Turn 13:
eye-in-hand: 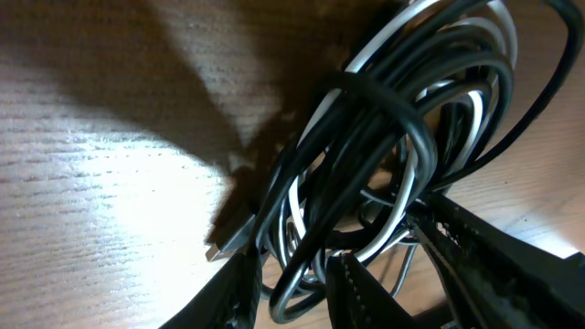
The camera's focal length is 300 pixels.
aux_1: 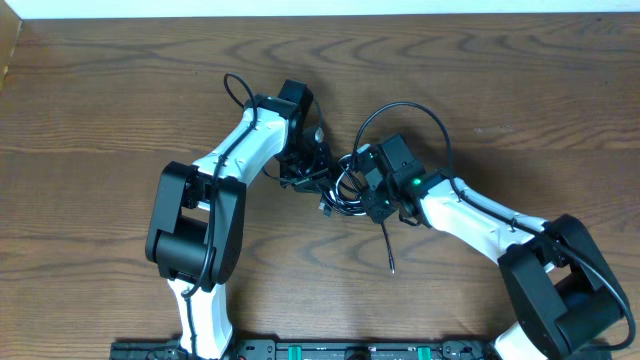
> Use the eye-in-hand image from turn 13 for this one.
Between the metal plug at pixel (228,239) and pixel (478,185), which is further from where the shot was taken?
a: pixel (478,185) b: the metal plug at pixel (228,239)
a
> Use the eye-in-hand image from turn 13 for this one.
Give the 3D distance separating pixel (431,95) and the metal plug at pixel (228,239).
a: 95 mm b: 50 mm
a
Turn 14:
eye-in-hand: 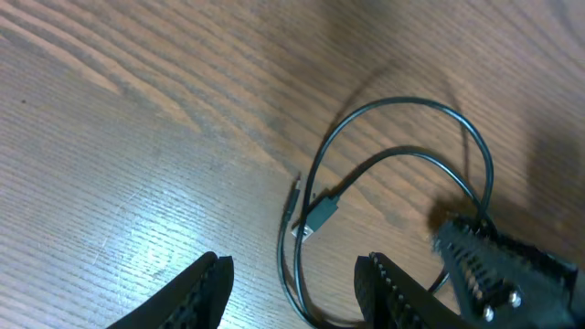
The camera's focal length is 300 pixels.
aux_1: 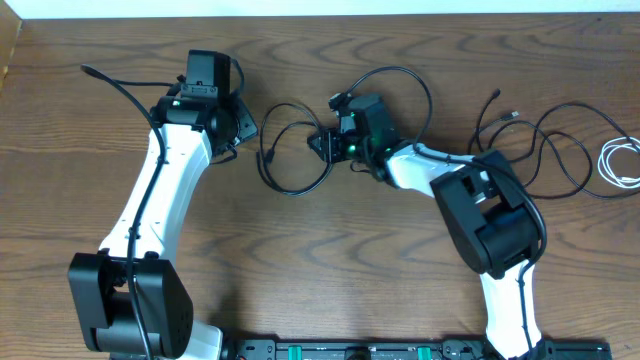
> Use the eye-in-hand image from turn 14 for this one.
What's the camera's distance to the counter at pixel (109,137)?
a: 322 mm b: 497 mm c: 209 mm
c
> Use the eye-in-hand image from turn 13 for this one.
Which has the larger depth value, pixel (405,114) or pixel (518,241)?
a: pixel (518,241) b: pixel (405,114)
a
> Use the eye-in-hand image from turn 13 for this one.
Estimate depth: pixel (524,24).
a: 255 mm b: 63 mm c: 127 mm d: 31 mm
c
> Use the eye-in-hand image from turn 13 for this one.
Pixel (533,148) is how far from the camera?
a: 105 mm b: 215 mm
b
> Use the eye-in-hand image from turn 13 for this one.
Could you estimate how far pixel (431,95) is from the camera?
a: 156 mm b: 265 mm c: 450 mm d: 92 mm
d
